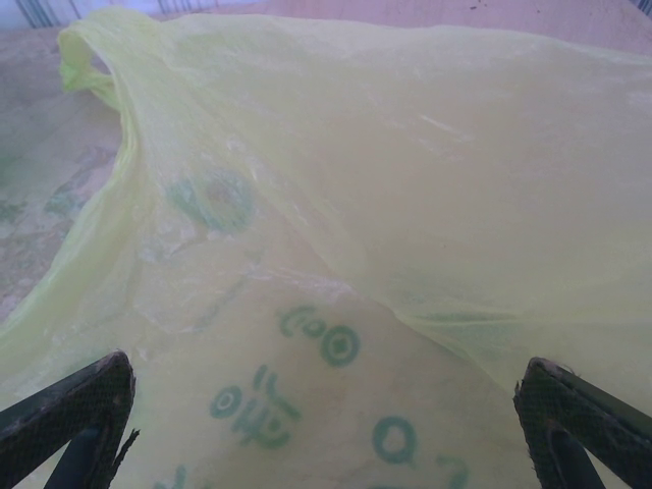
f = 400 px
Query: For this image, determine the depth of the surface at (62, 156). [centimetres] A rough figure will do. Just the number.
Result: 25
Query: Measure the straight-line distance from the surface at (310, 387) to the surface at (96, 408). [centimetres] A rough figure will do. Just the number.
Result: 8
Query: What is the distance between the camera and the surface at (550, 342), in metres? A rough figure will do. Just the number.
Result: 0.16
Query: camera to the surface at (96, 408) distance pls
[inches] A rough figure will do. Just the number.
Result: 3
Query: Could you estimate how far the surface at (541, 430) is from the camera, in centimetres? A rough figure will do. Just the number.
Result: 9
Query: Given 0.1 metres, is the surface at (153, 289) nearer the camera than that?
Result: no
